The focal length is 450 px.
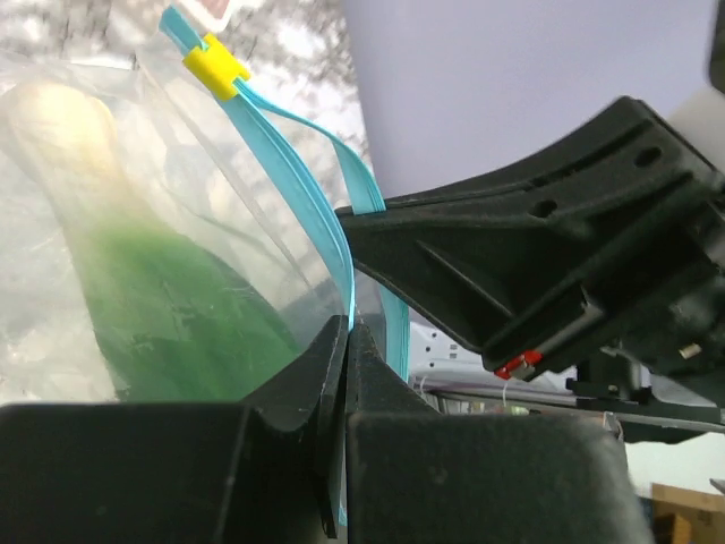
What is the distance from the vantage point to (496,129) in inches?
27.67

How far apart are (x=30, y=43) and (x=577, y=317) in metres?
0.423

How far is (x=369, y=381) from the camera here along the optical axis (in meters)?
0.091

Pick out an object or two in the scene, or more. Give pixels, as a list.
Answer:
- white-stemmed green toy veg [181, 306]

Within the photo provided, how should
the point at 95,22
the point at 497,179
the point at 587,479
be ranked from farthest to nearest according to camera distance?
1. the point at 95,22
2. the point at 497,179
3. the point at 587,479

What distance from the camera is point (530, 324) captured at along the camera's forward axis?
0.552ft

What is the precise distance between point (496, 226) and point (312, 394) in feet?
0.319

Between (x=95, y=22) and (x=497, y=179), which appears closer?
(x=497, y=179)

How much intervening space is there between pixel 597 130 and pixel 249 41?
0.493 m

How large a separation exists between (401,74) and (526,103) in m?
0.207

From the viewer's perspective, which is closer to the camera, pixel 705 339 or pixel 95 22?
pixel 705 339

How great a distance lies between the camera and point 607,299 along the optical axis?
0.156 meters

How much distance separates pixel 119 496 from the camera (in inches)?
1.13

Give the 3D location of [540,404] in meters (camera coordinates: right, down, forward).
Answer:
(0.194, 0.140, 0.488)

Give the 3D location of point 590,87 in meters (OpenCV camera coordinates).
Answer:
(0.321, -0.270, 0.626)

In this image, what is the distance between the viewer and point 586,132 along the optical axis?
0.533ft

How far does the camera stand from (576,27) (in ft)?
1.991

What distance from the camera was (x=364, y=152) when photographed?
763 millimetres
